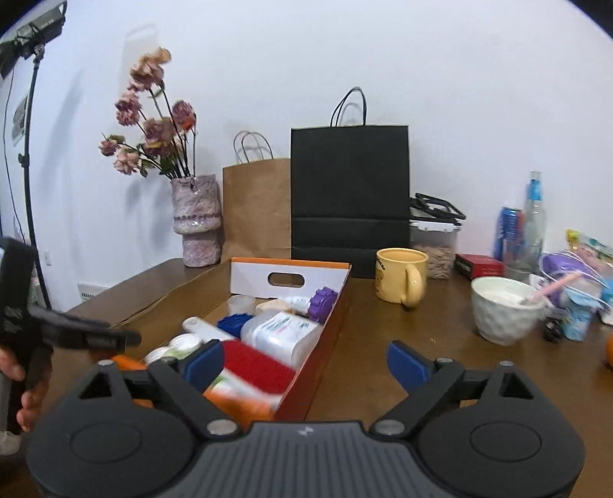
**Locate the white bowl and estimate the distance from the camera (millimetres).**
column 505, row 310, 293 mm

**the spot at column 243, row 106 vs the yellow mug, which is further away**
The spot at column 243, row 106.

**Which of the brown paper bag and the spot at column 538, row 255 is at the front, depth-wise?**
The spot at column 538, row 255.

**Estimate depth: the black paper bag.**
570 mm.

